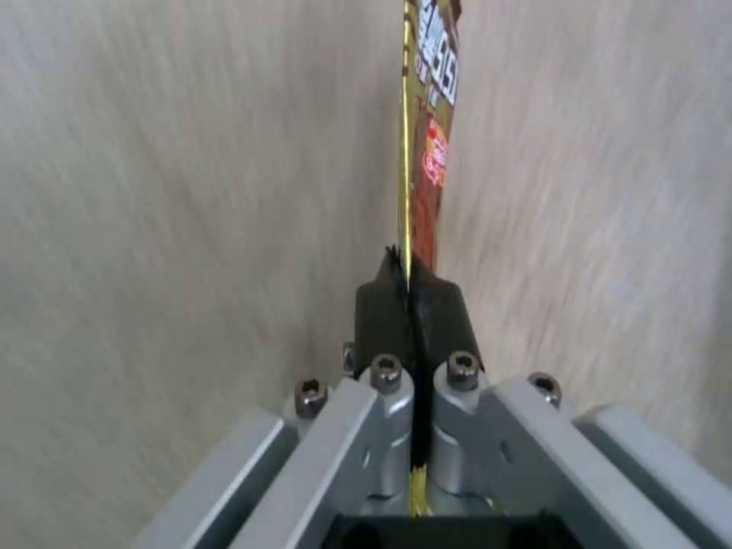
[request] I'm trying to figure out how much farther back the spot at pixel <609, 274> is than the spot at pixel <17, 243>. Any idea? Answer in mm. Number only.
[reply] 104
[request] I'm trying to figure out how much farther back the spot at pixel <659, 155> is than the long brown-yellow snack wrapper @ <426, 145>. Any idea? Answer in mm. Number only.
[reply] 162
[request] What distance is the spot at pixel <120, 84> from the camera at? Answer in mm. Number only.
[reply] 188
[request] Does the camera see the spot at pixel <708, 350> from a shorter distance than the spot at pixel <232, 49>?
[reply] nope
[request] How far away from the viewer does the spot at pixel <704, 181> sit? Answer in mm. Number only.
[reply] 316
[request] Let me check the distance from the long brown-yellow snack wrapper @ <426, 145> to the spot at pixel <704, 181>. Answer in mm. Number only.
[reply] 318
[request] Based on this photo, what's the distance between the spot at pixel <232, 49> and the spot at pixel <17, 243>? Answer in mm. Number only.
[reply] 125
